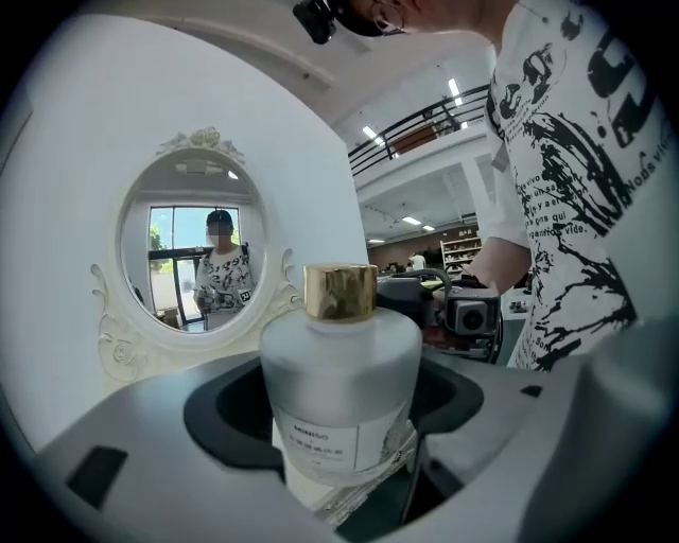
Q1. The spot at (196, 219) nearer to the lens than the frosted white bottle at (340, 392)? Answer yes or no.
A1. No.

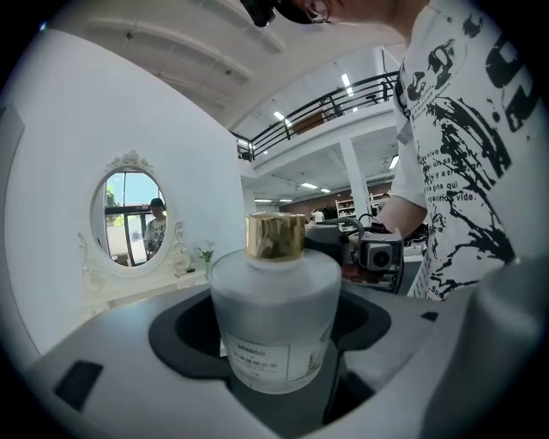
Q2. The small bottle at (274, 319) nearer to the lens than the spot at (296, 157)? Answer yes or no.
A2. Yes.

